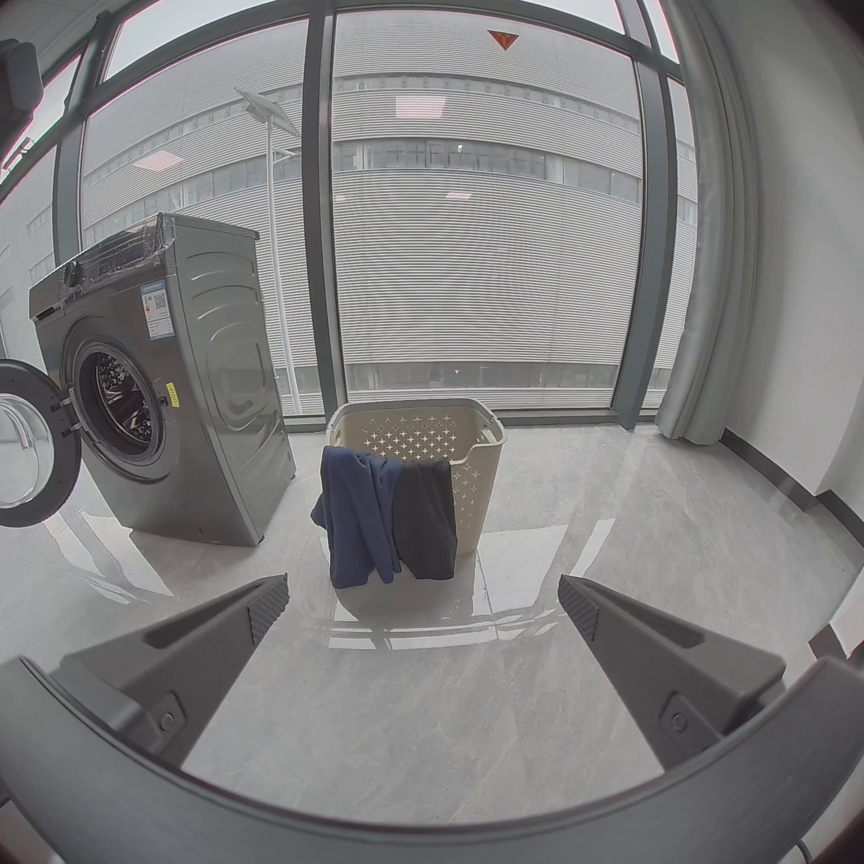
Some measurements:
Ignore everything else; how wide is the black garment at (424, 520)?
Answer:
132 millimetres.
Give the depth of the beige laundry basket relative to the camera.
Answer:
815 millimetres.
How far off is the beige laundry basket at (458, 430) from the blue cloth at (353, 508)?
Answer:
385 millimetres.
